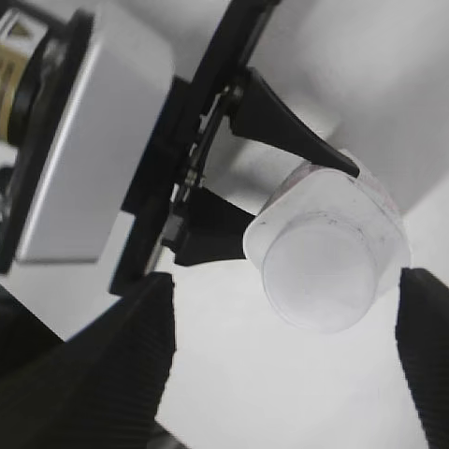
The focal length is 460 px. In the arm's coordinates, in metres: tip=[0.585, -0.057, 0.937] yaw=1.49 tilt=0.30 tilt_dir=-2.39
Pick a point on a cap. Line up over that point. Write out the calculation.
Cap: at (319, 271)
Where the gripper would land: (309, 256)
Offset right in the image ≈ 0.003 m
Offset up in the image ≈ -0.006 m
Image right, in the arm's axes = (cos(yaw), sin(yaw)) = (cos(1.49), sin(1.49)) = (0.081, 0.997)
Image up, in the arm's axes = (-sin(yaw), cos(yaw)) = (-0.997, 0.081)
Move = offset right × image right + offset up × image up = 0.003 × (0.081, 0.997) + (-0.006) × (-0.997, 0.081) = (0.006, 0.003) m
Goal = tip + move = (0.585, -0.057) + (0.006, 0.003) = (0.591, -0.054) m
Distance to move = √(0.006² + 0.003²) = 0.007 m
Lined up before the move (within 0.02 m)? 0.007 < 0.02, so yes
